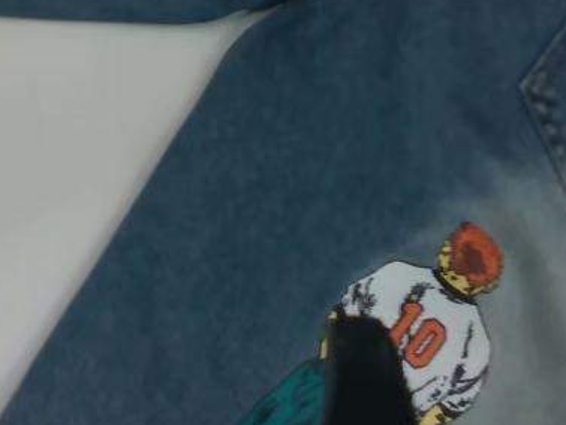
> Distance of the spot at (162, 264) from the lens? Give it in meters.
0.35 m
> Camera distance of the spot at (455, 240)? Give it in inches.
15 in
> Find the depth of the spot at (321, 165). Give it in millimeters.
373 mm
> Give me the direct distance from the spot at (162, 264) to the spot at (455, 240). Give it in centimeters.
12 cm
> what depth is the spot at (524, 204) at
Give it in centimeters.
39 cm
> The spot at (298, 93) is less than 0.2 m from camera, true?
no
